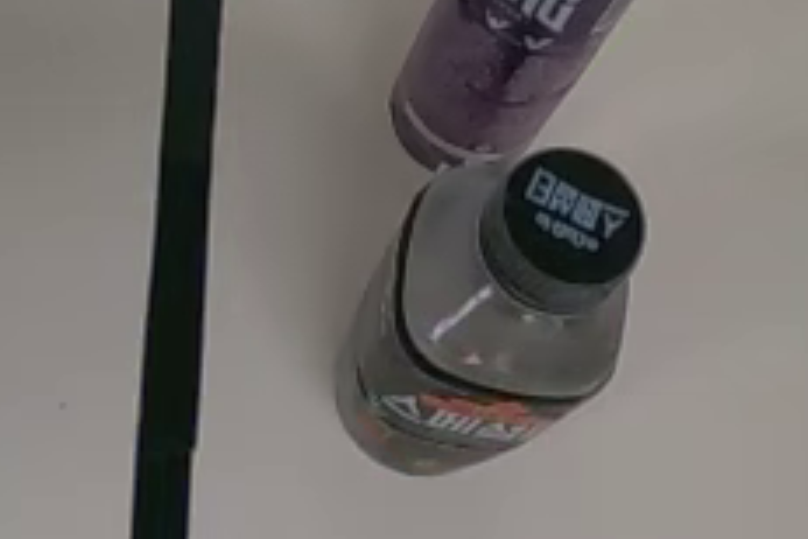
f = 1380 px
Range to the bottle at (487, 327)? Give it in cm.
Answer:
36.6 centimeters
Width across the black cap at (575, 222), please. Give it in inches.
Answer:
1.5 inches
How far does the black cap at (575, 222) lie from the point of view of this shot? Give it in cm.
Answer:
34.7 centimeters
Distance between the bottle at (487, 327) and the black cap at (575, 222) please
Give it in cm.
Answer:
4.0 centimeters
